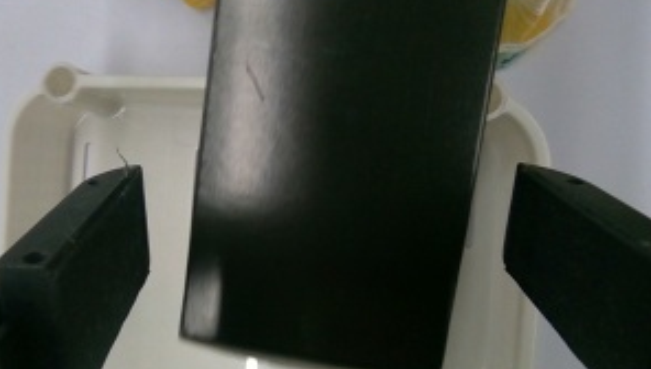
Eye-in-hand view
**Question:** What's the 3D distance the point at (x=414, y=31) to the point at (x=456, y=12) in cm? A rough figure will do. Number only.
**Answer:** 1

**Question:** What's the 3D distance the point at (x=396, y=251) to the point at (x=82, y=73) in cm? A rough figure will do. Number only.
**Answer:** 15

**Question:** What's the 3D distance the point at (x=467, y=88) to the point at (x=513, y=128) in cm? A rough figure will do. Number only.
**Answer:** 9

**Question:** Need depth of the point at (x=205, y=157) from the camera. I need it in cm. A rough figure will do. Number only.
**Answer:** 10

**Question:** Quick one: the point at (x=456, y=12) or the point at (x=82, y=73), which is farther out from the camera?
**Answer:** point at (x=82, y=73)

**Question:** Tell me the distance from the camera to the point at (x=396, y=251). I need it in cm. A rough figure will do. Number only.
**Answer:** 10

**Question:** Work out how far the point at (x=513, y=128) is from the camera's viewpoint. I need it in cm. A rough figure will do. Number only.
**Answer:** 18

